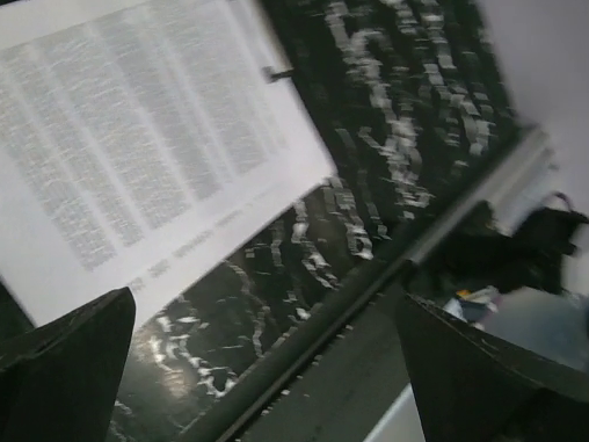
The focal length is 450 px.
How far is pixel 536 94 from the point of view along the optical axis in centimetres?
72.7

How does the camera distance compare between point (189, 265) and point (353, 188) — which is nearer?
point (189, 265)

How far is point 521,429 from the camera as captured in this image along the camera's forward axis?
0.077m

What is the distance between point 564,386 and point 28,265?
330mm

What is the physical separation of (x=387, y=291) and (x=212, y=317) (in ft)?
0.719

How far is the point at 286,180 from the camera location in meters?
0.445

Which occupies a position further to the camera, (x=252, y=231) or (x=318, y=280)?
(x=318, y=280)

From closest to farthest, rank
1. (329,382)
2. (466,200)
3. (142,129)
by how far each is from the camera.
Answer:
(142,129) < (329,382) < (466,200)

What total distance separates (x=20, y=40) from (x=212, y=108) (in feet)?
0.497

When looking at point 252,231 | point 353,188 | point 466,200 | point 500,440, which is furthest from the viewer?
point 466,200

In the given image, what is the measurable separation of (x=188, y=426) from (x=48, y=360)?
32.5 centimetres

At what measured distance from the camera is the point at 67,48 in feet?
1.082

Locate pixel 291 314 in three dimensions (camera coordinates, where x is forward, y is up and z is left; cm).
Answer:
(44.2, -9.3, 0.3)

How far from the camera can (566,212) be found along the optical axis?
496mm

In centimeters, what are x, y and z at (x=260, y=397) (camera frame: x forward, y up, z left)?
(41.8, -16.7, 3.3)

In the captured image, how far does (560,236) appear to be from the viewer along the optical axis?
471mm

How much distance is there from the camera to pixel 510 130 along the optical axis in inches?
27.30

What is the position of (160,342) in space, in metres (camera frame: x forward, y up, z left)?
(0.363, -0.100, 0.111)

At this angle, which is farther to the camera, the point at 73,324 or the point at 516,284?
the point at 516,284

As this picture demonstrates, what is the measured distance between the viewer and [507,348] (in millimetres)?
98

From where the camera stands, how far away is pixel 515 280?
492 mm

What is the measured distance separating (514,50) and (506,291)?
1.305 feet

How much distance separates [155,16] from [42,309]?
0.812 ft
